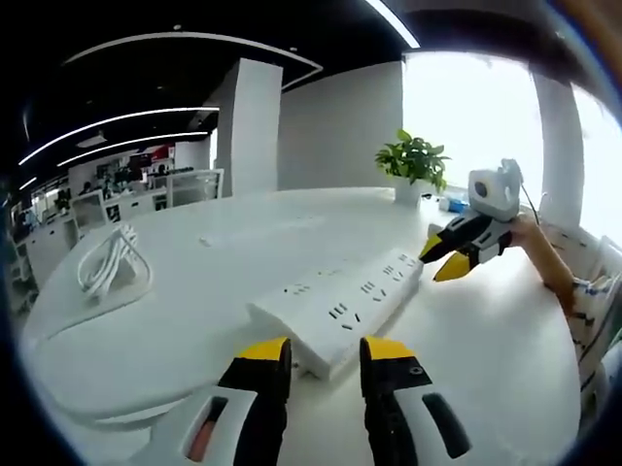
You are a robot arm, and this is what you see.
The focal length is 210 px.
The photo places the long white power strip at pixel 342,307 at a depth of 15.7 centimeters.
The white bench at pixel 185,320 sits 15.8 centimeters from the camera.
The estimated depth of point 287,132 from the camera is 347.9 centimeters.
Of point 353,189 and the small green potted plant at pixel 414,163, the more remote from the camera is point 353,189.
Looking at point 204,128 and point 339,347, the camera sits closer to point 339,347.
